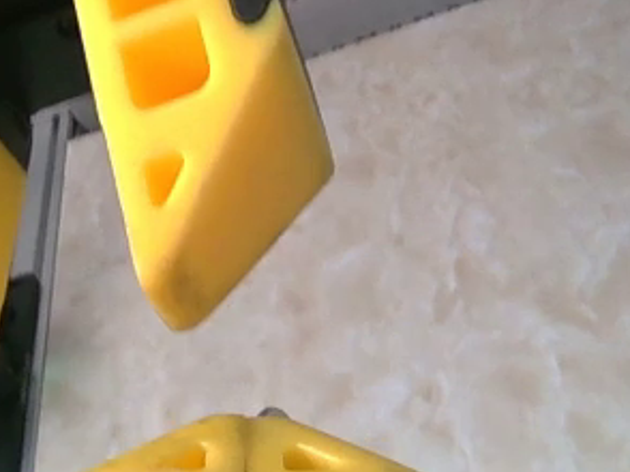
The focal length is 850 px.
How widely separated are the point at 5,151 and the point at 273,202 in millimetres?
65

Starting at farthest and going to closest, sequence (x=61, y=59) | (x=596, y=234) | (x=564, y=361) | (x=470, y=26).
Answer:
(x=470, y=26) → (x=596, y=234) → (x=564, y=361) → (x=61, y=59)

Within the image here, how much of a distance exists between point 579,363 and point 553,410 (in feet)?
0.11

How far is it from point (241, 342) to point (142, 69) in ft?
1.60

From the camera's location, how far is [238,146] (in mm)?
102

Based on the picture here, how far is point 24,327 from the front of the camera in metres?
0.64

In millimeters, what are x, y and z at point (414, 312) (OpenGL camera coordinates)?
(63, -48, -560)

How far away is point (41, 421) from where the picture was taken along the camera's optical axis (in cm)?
58.4

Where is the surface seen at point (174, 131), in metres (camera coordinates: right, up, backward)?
(-0.017, 0.013, -0.100)

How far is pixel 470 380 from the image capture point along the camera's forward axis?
1.699ft

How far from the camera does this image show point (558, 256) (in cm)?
55.8

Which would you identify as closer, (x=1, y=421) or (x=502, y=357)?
(x=502, y=357)

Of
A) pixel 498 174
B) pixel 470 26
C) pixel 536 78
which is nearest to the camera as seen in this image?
pixel 498 174

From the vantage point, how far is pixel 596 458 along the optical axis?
46.9 centimetres

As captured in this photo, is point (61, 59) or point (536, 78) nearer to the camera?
point (61, 59)

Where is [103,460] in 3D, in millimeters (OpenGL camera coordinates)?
(-137, -143, -552)

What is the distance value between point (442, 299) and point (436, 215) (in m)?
0.07

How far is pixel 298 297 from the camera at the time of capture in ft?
1.95

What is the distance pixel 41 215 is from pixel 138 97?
26.26 inches

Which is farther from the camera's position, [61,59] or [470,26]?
[470,26]

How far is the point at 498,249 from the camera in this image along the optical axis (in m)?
0.57

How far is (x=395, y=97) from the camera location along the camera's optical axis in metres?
0.70
